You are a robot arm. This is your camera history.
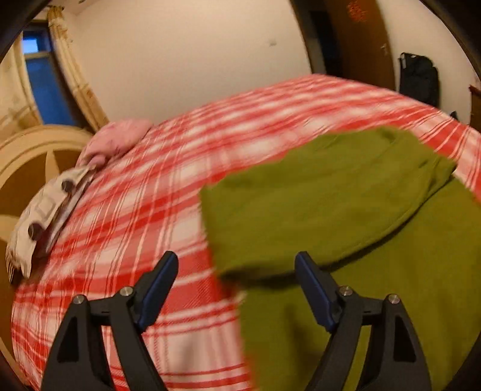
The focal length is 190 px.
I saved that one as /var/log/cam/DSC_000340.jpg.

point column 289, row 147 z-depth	35.8 centimeters.
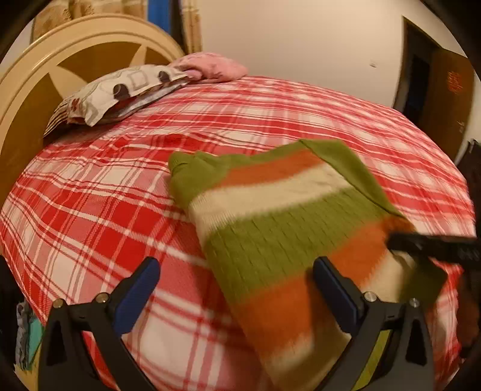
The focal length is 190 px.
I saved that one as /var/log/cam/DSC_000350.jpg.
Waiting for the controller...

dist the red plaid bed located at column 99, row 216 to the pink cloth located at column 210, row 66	97.9 centimeters.
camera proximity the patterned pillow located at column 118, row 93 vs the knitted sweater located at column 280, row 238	The knitted sweater.
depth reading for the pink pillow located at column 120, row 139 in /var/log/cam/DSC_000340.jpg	82.0 centimeters.
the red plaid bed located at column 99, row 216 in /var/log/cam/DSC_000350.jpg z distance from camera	18.6 centimeters.
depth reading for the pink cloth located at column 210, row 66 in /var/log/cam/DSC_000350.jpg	78.8 centimeters.
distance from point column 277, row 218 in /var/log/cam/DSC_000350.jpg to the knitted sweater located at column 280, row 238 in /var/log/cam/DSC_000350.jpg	1.8 centimeters.
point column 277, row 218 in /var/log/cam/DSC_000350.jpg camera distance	13.7 centimeters.
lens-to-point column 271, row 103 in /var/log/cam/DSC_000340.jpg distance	66.1 centimeters.
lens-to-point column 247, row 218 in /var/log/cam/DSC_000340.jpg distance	22.5 centimeters.
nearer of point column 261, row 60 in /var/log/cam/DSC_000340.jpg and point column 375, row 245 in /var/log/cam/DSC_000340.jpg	Point column 375, row 245 in /var/log/cam/DSC_000340.jpg.
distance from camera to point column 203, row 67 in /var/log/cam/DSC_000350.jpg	77.5 centimeters.
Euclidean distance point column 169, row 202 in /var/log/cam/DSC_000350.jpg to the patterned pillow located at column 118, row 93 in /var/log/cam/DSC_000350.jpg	43.7 centimeters.
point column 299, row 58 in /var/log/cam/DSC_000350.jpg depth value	133.5 centimeters.
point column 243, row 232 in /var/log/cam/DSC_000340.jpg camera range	20.4 centimeters.
